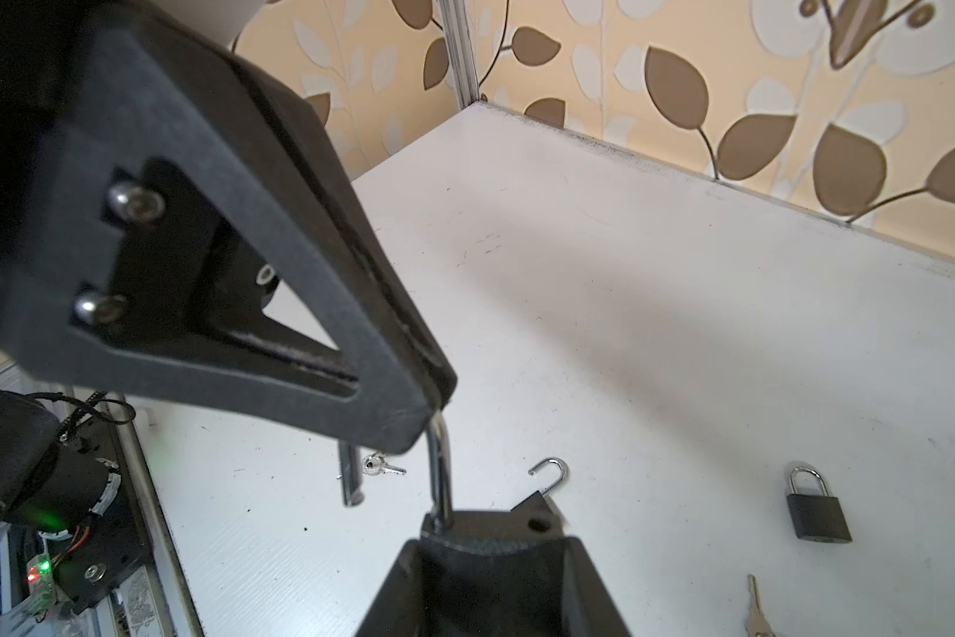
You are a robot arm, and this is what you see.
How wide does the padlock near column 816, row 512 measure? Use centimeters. 3.5
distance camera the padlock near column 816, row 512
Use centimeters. 28.8
